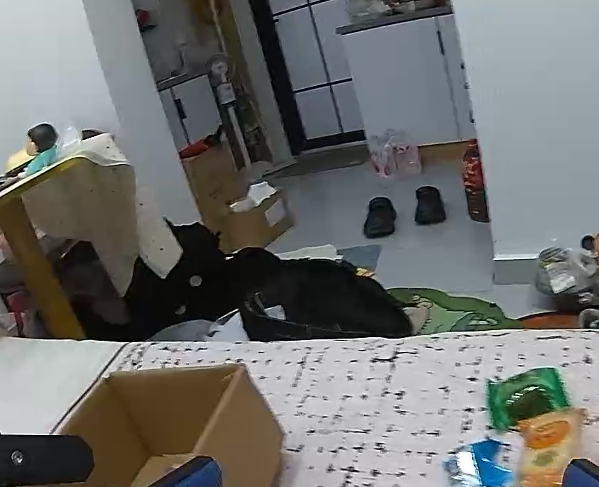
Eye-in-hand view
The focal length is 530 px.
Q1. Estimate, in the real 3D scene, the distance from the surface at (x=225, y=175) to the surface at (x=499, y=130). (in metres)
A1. About 1.269 metres

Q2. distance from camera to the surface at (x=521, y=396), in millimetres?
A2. About 350 millimetres

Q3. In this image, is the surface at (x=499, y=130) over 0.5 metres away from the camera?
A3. Yes

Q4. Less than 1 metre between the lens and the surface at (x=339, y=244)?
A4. No

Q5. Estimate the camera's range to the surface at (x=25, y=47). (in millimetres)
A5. About 1670 millimetres

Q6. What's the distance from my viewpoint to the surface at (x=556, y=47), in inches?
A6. About 43.3 inches

